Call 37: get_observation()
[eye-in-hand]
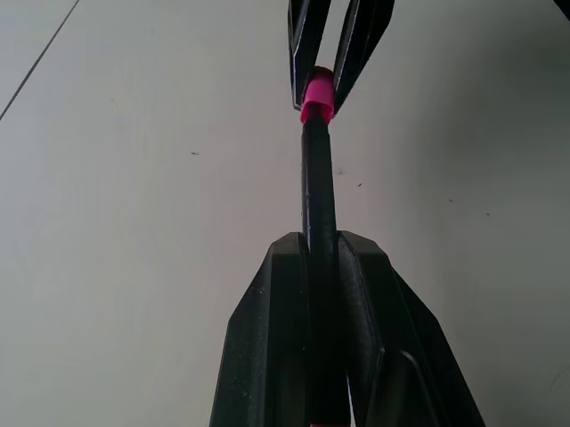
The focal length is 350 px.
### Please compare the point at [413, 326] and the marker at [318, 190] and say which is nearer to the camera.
the point at [413, 326]

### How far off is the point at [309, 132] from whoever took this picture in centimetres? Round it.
11 centimetres

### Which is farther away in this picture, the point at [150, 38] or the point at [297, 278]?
the point at [150, 38]

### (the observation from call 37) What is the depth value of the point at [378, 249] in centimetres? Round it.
8 centimetres

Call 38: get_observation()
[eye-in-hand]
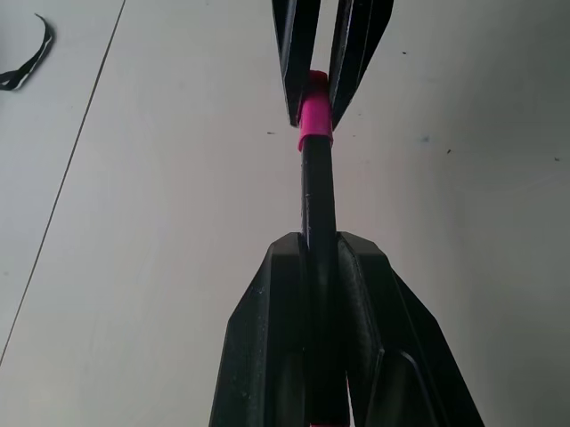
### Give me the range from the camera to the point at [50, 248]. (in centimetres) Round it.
18 centimetres

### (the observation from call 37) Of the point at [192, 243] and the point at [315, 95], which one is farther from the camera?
the point at [192, 243]

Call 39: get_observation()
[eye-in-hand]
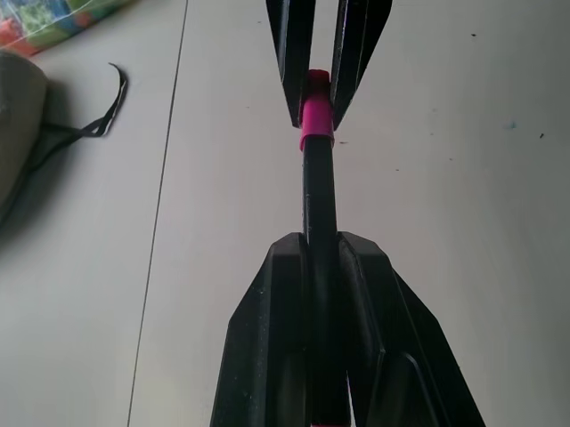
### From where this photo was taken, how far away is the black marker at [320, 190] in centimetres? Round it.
10 centimetres

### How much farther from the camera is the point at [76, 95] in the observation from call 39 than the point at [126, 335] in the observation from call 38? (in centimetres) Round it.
15 centimetres

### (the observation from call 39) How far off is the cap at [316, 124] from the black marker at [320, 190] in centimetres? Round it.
2 centimetres

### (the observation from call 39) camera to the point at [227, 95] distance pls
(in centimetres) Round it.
24 centimetres

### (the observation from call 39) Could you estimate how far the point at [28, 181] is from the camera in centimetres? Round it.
29 centimetres

